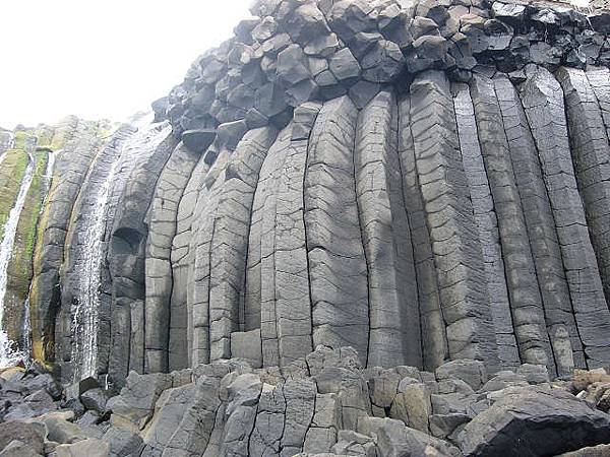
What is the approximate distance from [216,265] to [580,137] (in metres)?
9.71

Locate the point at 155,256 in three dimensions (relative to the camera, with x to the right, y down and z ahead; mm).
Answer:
(-4158, 775, 17891)

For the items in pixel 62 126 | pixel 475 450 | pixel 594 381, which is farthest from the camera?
pixel 62 126

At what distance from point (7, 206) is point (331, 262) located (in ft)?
43.6

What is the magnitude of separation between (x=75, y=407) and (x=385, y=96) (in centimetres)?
1127

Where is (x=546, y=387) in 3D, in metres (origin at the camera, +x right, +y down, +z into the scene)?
(3.41, 2.25, 9.11)

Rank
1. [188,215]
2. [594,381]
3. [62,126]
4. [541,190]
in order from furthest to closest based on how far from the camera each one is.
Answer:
1. [62,126]
2. [188,215]
3. [541,190]
4. [594,381]

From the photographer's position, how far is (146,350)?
1647 cm

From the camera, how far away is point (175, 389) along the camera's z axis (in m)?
12.3

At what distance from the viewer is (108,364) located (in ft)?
56.3

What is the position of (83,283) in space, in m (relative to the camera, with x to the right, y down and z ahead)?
(-6.47, 1.62, 18.88)

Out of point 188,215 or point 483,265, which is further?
point 188,215

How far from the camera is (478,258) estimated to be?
14.2 m

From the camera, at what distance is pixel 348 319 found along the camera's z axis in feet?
43.8

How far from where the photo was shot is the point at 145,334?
16734 millimetres

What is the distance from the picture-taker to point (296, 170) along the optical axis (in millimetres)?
15906

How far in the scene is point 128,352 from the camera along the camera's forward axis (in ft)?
55.3

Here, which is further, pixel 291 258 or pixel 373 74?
pixel 373 74

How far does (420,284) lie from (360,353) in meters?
2.27

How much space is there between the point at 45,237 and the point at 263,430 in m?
13.4

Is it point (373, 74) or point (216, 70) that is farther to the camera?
point (216, 70)

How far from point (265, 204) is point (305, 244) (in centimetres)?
211

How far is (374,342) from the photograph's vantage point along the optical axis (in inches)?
517
